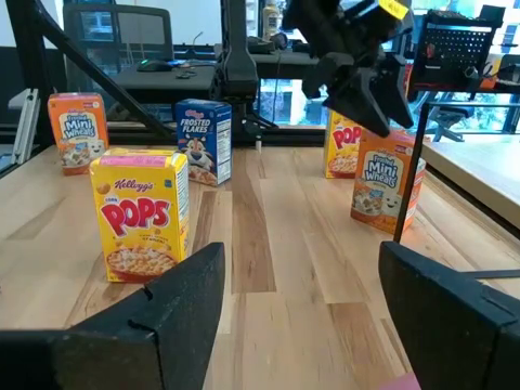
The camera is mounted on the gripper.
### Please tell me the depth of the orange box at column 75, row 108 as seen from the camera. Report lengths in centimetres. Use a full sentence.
The orange box at column 75, row 108 appears at a camera distance of 53.2 cm.

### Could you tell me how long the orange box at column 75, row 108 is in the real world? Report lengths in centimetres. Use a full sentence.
The physical length of the orange box at column 75, row 108 comes to roughly 12.4 cm.

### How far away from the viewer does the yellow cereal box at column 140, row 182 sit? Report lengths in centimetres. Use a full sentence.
From the lens, the yellow cereal box at column 140, row 182 is about 29.8 cm away.

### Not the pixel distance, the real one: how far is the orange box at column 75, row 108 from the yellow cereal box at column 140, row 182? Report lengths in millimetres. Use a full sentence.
The distance of the orange box at column 75, row 108 from the yellow cereal box at column 140, row 182 is about 324 mm.

